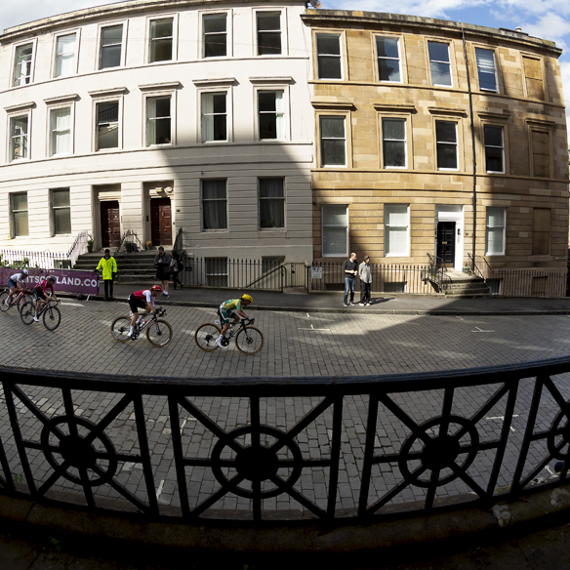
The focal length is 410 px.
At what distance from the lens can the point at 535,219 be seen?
76.6ft

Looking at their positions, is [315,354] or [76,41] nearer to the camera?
[315,354]

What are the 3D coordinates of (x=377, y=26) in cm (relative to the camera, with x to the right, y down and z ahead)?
(463, -1298, 2009)

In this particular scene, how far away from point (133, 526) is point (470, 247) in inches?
883

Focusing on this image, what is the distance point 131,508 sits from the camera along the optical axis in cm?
257

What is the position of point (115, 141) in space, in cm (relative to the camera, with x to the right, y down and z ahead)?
(-881, -750, 2082)

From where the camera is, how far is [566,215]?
24.2m

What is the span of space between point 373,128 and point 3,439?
1962 centimetres

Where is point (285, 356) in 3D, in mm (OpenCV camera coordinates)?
(3, 1542, 9024)

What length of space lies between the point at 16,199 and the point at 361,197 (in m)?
19.4

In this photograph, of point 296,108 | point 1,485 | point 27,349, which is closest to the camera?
point 1,485

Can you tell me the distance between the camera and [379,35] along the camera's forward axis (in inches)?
797

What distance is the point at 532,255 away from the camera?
76.7 feet

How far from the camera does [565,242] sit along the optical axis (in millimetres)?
24327

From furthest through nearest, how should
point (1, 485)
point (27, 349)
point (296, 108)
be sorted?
1. point (296, 108)
2. point (27, 349)
3. point (1, 485)

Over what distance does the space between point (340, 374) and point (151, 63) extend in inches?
753

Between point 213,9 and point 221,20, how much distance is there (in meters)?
0.63

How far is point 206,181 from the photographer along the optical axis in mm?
20206

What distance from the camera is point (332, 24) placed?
19.8 meters

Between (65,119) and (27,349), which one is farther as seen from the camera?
(65,119)

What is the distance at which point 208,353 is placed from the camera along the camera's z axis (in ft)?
29.8

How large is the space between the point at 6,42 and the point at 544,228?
32.5 meters

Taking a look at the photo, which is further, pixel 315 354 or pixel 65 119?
pixel 65 119
